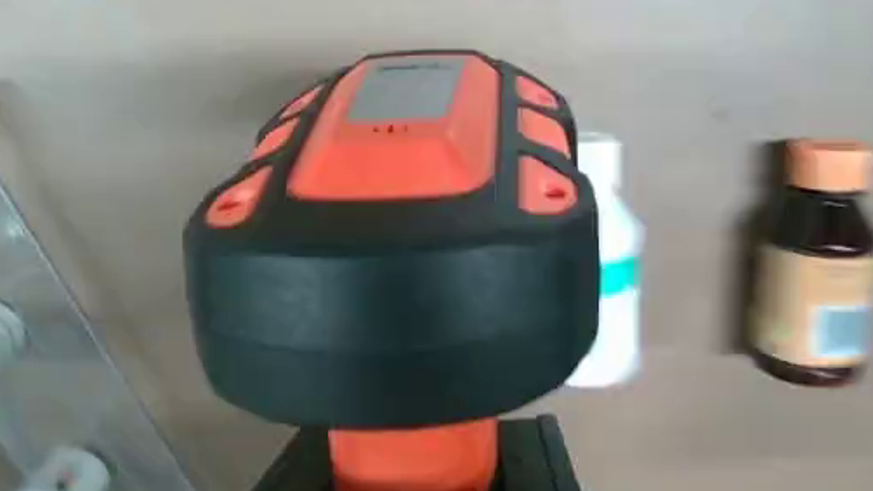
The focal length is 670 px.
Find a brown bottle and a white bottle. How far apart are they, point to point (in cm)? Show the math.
Brown bottle: pixel (816, 276), depth ≈ 27.0 cm
White bottle: pixel (611, 363), depth ≈ 28.1 cm
Difference across the image ≈ 8.9 cm
Depth difference = 28.1 - 27.0 = 1.1 cm
Total distance = sqrt(difference across the image^2 + depth difference^2) = sqrt(8.9^2 + 1.1^2) = 9.0 cm
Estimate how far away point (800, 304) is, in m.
0.27
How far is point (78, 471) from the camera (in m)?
0.33
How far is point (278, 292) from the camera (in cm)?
7.7
